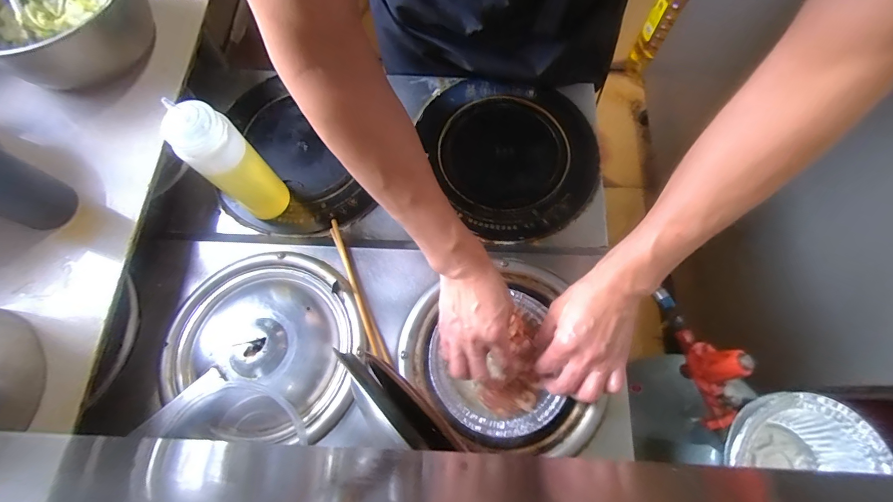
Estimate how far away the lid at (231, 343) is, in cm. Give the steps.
Endpoints: (165, 347), (365, 347)
Physical size ≈ 24.9 cm
Size in pixels = 365 − 165 = 200 px
Focal length ≈ 400 px
Distance from the camera = focal length × physical size ÷ size in pixels = 400 × 24.9 ÷ 200 = 49.8 cm
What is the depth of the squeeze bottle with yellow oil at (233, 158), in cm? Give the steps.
Endpoints: (161, 100), (290, 202)
Physical size ≈ 20.3 cm
Size in pixels = √((290 − 161)² + (202 − 100)²) = 164 px
Distance from the camera = focal length × physical size ÷ size in pixels = 400 × 20.3 ÷ 164 = 49.5 cm
